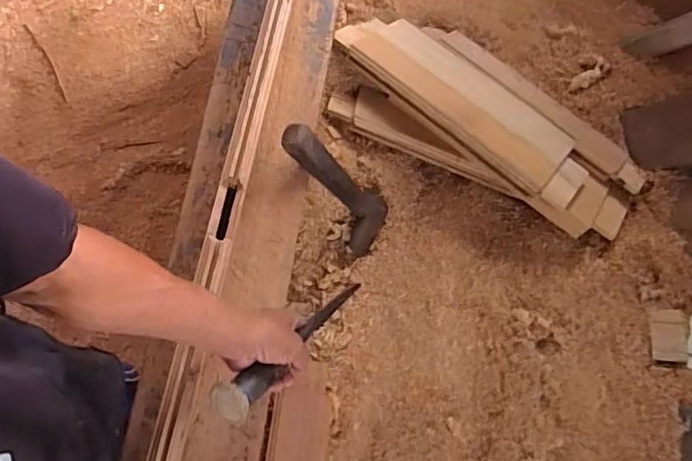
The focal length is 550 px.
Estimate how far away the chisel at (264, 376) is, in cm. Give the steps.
Opposite edges: (221, 417), (355, 283)
Physical size ~ 23.3 cm
Size in pixels = sqrt((355 - 221)**2 + (417 - 283)**2) = 190 px
Depth = focal length * physical size / size in pixels = 550 * 23.3 / 190 = 67.4 cm
